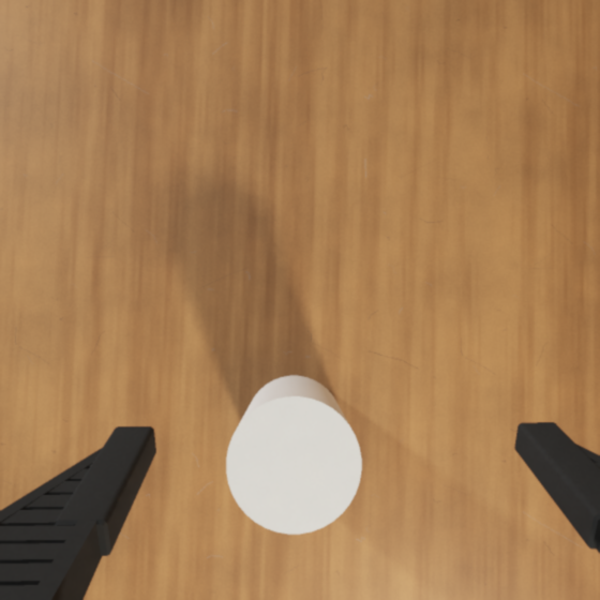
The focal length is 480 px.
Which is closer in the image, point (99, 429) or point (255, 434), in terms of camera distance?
point (255, 434)

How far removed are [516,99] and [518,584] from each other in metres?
0.252

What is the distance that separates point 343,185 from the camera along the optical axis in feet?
0.826

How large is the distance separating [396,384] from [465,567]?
98 millimetres

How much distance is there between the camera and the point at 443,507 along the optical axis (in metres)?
0.244

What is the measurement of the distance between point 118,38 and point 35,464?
226 millimetres

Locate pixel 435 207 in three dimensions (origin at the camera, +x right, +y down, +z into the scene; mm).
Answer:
(71, -49, 252)

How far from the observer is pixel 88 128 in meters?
0.252

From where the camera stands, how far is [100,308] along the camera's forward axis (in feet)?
0.809

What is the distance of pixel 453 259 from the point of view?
0.250 meters

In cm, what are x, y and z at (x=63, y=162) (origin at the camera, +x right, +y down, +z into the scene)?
(-12.4, -7.2, 25.0)

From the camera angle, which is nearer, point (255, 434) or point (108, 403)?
point (255, 434)

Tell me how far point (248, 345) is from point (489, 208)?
0.145 m

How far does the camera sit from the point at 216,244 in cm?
24.9

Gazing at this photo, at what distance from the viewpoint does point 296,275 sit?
249mm

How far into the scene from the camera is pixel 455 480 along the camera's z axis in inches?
9.62

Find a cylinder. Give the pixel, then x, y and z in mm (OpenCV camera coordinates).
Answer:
[294,458], at (-2, 57, 173)
